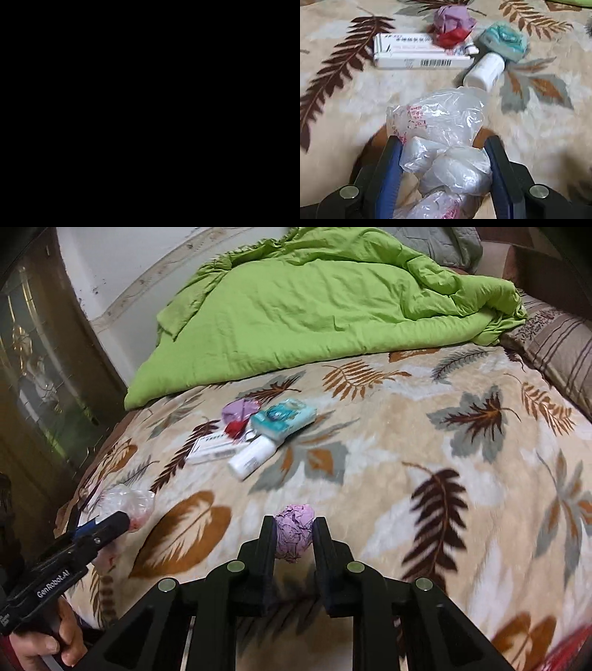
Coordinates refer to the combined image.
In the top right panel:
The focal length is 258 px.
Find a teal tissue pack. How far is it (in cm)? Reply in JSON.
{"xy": [502, 41], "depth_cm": 30.2}
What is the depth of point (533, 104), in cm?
28.4
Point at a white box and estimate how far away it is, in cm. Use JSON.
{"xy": [419, 51], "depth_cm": 29.7}
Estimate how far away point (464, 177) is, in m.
0.093
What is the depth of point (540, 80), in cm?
31.9
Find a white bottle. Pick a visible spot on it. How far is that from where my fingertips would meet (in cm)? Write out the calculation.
Where the fingertips would meet: pixel (444, 143), depth: about 13.1 cm
White bottle: pixel (483, 71), depth: about 26.9 cm
Ahead = object depth - fingertip depth = 26.9 - 13.1 = 13.8 cm
Right of the fingertips: about 4.1 cm
Down from the fingertips: about -4.0 cm
Total distance = sqrt(ahead^2 + right^2 + down^2) = sqrt(13.8^2 + 4.1^2 + (-4.0)^2) = 14.9 cm
